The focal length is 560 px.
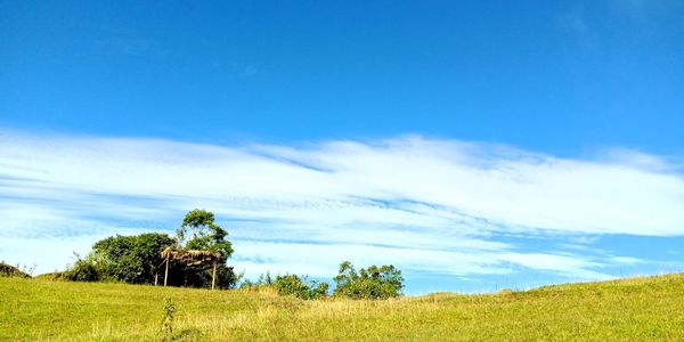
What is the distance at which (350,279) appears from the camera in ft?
228

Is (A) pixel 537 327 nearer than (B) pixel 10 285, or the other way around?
(A) pixel 537 327

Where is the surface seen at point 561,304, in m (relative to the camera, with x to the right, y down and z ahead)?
(9.27, 5.66, 23.70)

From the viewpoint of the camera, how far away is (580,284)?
1210 inches

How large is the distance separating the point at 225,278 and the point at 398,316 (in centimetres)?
4032

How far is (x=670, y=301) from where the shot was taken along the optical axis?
22188 mm

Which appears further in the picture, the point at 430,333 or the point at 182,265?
the point at 182,265

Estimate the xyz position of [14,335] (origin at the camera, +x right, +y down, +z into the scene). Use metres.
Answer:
(-13.32, 6.69, 22.81)

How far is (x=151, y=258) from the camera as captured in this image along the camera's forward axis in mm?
52594

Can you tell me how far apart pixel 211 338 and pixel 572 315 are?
13103 mm

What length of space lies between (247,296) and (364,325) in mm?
16315

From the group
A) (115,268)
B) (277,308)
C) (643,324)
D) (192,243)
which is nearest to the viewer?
(643,324)

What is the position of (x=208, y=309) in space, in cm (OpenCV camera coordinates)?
(-724, 749, 3034)

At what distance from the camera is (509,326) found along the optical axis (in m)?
18.7

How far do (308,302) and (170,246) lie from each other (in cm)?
2179

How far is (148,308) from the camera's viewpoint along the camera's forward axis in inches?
1176

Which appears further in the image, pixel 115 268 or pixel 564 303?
pixel 115 268

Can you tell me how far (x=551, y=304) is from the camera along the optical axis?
24000 millimetres

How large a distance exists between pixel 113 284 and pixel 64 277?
22.4 ft

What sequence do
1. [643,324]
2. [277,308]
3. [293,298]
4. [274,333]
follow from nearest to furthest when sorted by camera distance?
1. [643,324]
2. [274,333]
3. [277,308]
4. [293,298]

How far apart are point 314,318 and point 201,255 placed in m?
30.1

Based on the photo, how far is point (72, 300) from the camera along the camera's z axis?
103 ft

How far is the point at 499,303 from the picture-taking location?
26.2 meters
